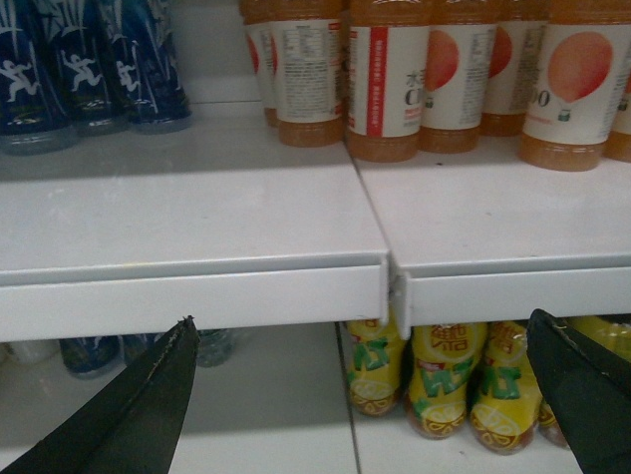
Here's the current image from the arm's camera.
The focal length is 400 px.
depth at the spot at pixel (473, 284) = 8.5 inches.
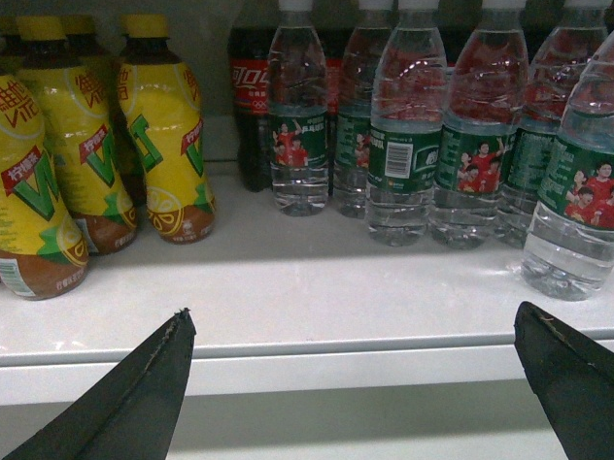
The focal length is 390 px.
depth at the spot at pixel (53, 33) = 12.0 inches.
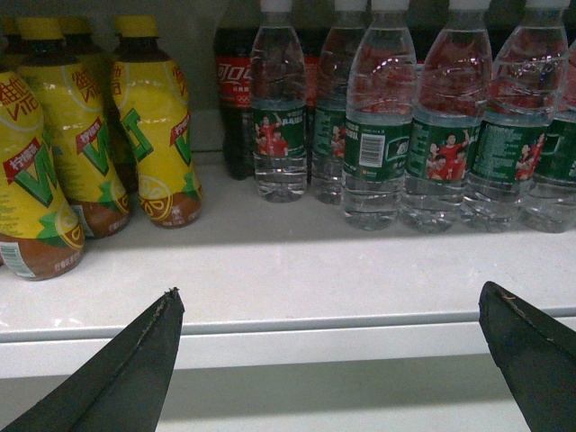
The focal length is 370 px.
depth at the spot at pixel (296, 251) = 14.2 inches.
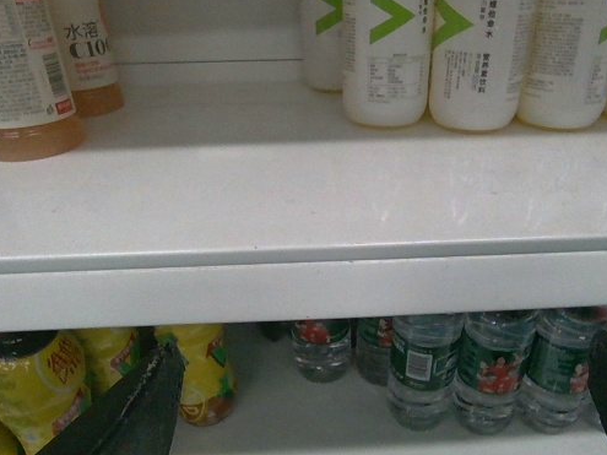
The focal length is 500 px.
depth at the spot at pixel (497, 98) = 13.3 inches.
